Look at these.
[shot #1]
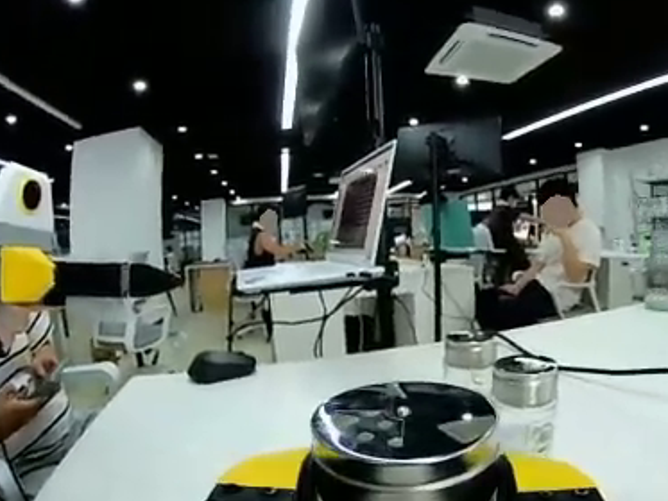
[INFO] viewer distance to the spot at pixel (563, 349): 46.8 centimeters
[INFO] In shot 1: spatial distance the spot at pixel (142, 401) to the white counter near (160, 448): 13.1 centimeters
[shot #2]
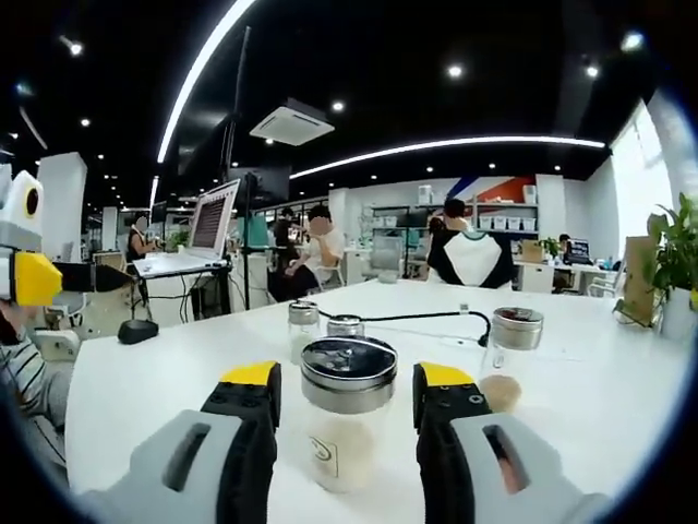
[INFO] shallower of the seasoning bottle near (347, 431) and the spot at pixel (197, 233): the seasoning bottle near (347, 431)
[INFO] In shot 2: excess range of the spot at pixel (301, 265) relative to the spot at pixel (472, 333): 171.4 centimeters
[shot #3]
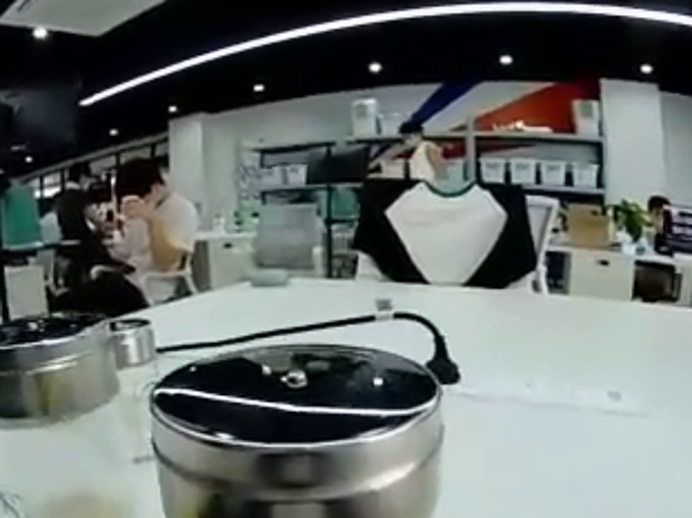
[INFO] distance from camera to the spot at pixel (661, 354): 48.5 centimeters
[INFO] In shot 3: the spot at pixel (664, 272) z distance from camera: 301.1 centimeters
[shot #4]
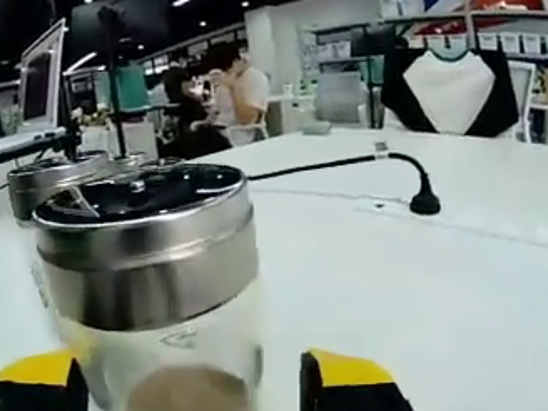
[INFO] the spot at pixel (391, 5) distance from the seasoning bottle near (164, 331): 539.7 centimeters
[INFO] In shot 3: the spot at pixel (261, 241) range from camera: 351.1 centimeters
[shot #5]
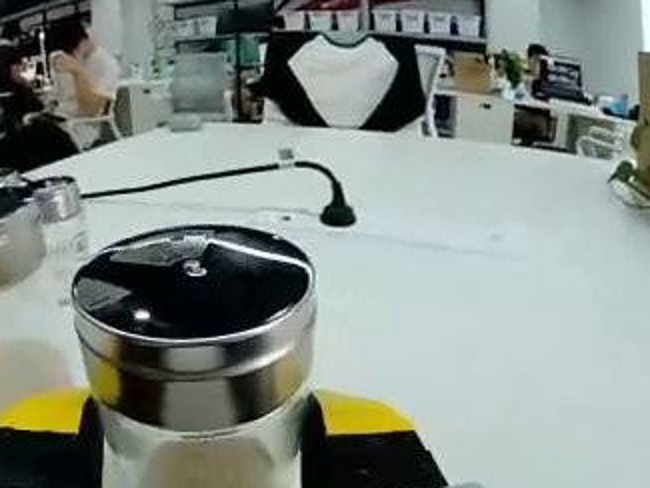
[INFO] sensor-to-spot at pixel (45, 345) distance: 12.7 centimeters
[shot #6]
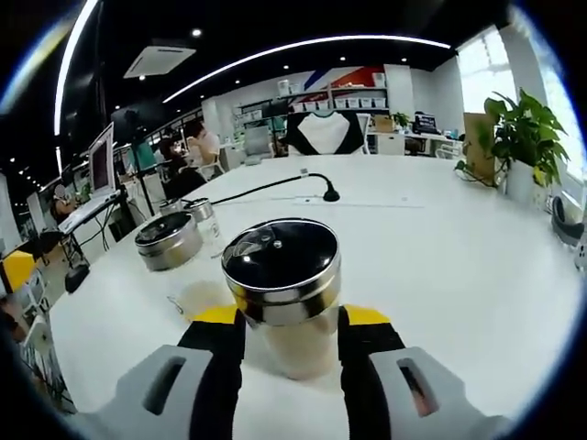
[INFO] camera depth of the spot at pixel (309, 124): 109.0 centimeters
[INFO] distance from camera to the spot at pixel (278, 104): 329.8 centimeters
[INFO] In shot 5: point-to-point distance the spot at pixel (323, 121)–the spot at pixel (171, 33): 513.0 centimeters
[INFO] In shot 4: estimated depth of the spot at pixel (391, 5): 428.8 centimeters
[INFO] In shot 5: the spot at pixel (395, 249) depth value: 38.7 centimeters
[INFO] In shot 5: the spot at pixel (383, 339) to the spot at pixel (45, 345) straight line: 19.7 centimeters
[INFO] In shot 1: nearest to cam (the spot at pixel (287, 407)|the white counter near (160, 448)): the white counter near (160, 448)
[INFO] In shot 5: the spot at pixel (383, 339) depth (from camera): 26.6 centimeters
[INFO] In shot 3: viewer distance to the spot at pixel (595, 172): 426.3 centimeters
